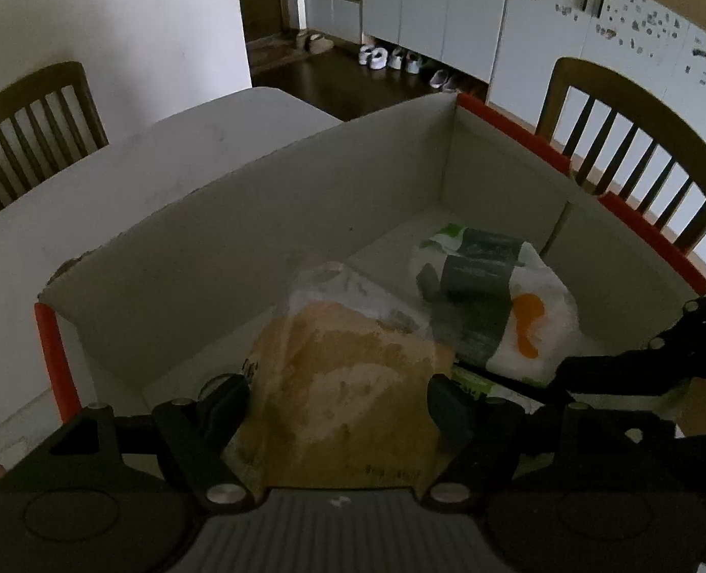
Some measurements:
the white worktop at (104, 191) depth estimate: 32.6 centimeters
estimated depth of the white plastic bag at (496, 303): 18.2 centimeters
depth of the spot at pixel (243, 204): 18.4 centimeters
nearest to cam (the open cardboard box at (251, 237)|the spot at pixel (182, 513)): the spot at pixel (182, 513)
the spot at pixel (303, 124) depth estimate: 38.5 centimeters
direct distance the white worktop at (104, 191)–the spot at pixel (485, 226): 36.6 centimeters
dist the open cardboard box at (251, 237) to the white plastic bag at (496, 303): 13.3 centimeters
